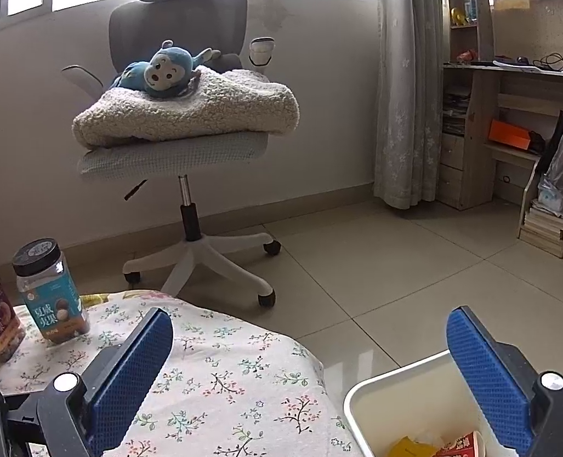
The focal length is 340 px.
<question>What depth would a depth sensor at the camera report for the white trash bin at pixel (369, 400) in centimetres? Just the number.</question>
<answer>37.9</answer>
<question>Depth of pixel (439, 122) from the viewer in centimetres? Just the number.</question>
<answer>138.6</answer>
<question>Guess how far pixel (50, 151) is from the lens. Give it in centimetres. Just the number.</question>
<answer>109.7</answer>
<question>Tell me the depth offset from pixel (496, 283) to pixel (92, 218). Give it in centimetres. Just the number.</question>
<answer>32.4</answer>
